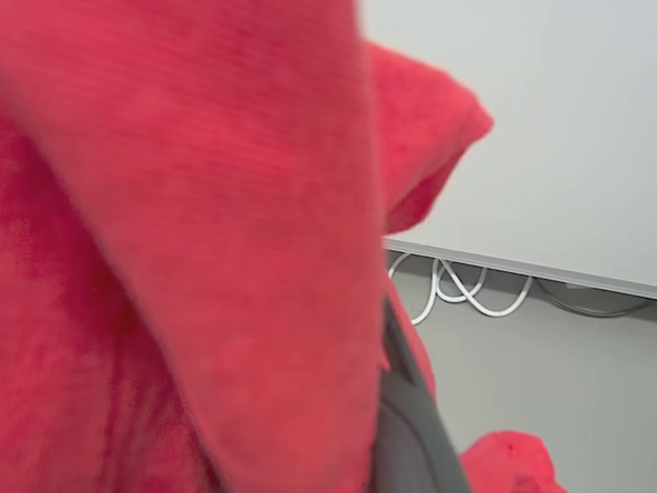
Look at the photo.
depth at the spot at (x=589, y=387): 63.3 centimeters.
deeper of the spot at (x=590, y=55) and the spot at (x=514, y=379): The spot at (x=514, y=379).
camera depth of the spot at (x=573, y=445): 58.0 centimeters.
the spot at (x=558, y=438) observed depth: 58.7 centimeters.
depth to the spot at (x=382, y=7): 56.3 centimeters.
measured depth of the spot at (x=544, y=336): 70.2 centimeters.
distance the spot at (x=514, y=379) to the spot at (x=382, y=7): 45.4 centimeters.
